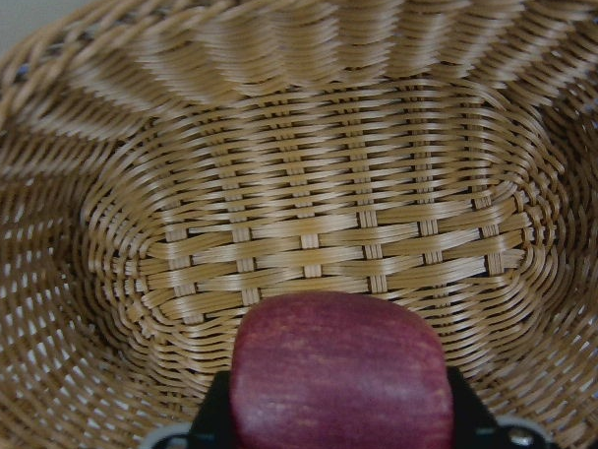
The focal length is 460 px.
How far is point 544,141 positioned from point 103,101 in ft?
0.705

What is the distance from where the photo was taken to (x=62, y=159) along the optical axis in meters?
0.210

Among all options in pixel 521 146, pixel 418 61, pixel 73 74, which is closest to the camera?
pixel 73 74

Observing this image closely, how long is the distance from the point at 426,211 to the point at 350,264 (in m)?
0.048

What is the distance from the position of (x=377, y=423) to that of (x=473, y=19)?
0.159 metres

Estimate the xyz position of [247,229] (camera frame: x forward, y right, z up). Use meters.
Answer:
(0.237, -0.027, -0.003)

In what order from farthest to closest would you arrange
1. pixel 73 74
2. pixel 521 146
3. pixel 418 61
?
pixel 521 146 → pixel 418 61 → pixel 73 74

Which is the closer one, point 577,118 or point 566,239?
point 577,118

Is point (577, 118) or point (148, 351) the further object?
point (148, 351)

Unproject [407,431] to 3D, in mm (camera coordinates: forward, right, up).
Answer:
(120, 28, -54)

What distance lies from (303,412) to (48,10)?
219 millimetres

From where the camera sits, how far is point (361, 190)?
23.4cm

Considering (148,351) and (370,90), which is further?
(148,351)

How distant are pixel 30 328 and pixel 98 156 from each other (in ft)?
0.302

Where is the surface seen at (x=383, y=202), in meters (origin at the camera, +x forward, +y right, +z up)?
(0.236, 0.043, 0.011)

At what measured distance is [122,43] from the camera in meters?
0.163

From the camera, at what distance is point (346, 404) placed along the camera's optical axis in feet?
0.391

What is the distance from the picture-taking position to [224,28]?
0.170 meters

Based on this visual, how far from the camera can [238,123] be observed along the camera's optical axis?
8.96 inches

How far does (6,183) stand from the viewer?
192 millimetres

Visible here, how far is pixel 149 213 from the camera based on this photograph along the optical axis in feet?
0.777

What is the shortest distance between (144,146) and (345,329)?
5.99 inches

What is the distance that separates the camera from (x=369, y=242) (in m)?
0.238
